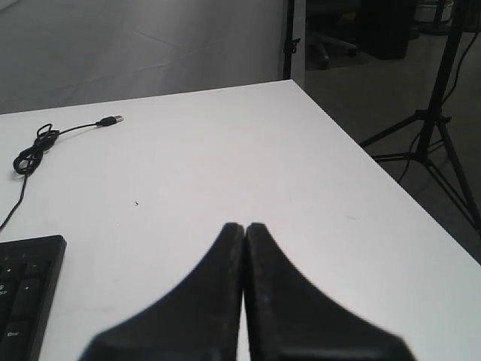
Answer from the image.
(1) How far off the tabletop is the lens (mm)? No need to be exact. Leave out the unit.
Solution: 263
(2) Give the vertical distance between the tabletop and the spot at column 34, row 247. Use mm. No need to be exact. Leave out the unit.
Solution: 24
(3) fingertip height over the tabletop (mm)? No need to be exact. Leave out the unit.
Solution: 167
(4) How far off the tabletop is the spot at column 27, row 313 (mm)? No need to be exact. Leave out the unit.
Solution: 21
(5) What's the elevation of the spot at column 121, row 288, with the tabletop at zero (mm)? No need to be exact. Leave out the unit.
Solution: 0
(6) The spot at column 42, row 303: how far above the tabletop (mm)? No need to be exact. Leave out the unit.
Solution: 17
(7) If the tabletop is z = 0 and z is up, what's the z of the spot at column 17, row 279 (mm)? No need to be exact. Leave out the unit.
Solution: 22
